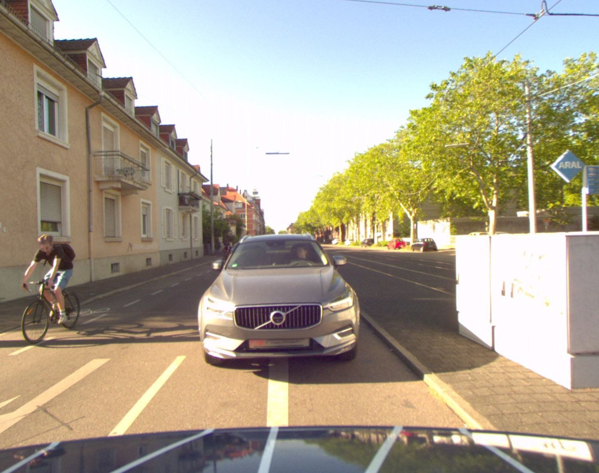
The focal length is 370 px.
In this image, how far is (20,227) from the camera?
9.81 meters

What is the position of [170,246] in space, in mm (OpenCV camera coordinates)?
(-8735, 667, 23932)

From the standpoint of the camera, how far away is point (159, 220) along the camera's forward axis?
21.8 metres

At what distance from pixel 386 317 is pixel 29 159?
1079 centimetres

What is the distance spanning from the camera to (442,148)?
28.1m

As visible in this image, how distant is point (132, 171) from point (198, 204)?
43.9 ft

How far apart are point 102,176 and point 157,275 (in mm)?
5190

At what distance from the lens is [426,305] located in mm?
8242

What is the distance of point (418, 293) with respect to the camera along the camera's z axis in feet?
33.7

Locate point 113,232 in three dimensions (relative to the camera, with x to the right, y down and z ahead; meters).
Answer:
(-8.48, -0.18, 16.01)

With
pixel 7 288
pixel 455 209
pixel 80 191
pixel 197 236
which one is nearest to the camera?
pixel 7 288

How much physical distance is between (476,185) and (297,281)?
30.1 metres

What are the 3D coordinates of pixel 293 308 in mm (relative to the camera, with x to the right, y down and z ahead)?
(-85, 771, 3887)

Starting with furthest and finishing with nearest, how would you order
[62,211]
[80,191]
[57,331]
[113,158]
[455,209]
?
[455,209] > [113,158] > [80,191] > [62,211] > [57,331]

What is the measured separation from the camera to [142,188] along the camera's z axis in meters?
16.4

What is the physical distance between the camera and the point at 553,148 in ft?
86.5

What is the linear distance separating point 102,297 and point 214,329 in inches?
345

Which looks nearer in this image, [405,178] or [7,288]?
[7,288]

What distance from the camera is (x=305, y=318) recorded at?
12.3ft

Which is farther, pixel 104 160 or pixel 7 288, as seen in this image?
pixel 104 160

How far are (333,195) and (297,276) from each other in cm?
7208

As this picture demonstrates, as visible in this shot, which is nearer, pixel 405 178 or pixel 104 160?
pixel 104 160

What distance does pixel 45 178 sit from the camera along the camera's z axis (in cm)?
1095
